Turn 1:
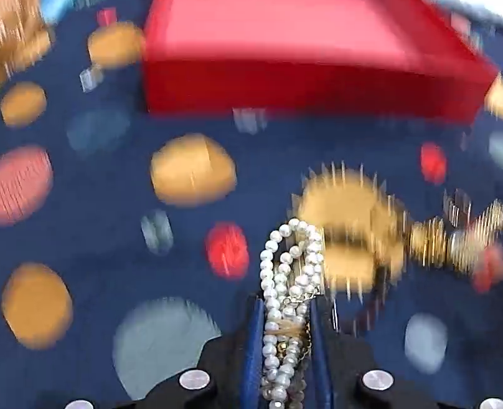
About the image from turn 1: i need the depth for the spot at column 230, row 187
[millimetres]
204 mm

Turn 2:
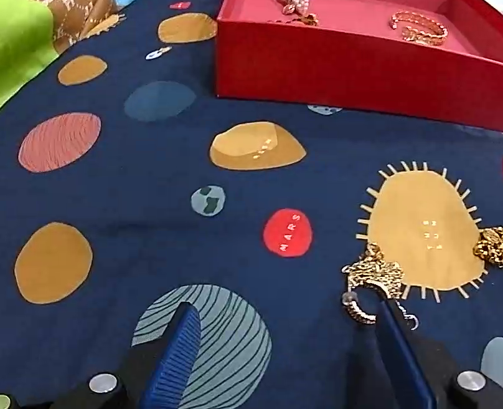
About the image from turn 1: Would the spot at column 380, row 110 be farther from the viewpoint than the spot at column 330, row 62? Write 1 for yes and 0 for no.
1

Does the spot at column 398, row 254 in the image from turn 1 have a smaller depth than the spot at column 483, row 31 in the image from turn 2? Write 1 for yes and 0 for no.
1

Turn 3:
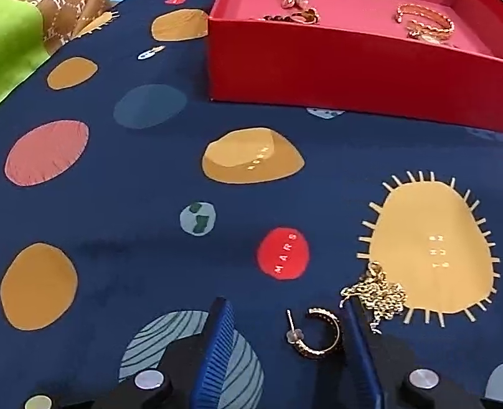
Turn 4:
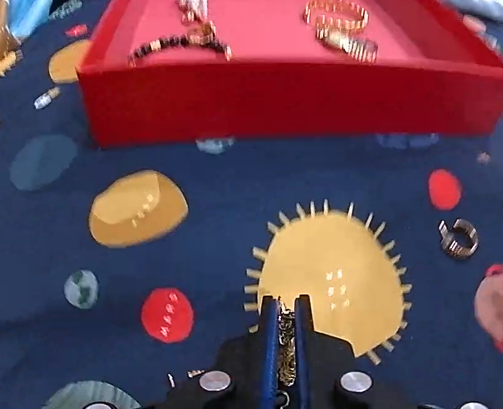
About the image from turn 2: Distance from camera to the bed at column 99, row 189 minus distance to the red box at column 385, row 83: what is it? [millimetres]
-33 mm

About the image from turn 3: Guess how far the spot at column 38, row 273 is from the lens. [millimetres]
133 mm

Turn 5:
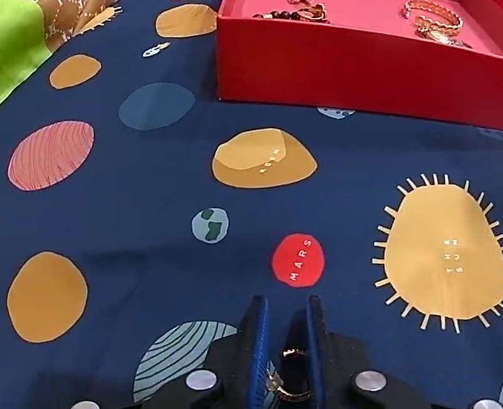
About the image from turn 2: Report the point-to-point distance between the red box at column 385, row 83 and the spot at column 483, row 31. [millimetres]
202 mm

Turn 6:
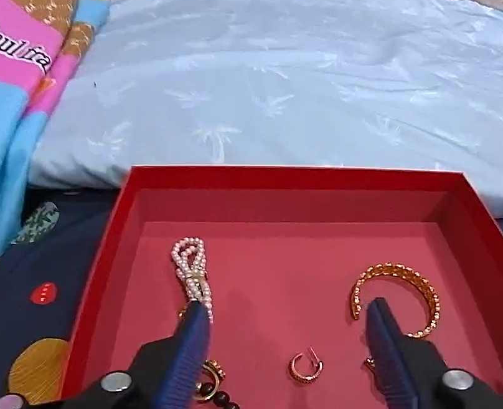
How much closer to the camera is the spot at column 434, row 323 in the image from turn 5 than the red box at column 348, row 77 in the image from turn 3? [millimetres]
60 mm

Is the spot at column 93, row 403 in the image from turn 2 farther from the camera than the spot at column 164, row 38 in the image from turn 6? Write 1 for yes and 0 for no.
0

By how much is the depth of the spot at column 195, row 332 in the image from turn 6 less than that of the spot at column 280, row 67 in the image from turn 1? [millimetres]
107 mm

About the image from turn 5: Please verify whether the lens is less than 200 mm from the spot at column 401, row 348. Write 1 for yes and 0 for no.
1

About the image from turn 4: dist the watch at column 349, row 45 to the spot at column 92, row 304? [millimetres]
247 mm

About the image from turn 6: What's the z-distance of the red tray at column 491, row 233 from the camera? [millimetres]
213 mm

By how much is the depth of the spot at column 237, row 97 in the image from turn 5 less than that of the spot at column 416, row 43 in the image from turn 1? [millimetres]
125 mm

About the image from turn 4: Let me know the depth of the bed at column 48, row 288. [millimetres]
140 mm

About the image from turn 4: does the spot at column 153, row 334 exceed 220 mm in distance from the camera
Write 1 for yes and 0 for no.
0

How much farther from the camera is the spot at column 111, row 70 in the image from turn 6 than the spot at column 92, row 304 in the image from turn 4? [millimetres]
257 mm

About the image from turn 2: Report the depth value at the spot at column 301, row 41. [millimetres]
184 mm

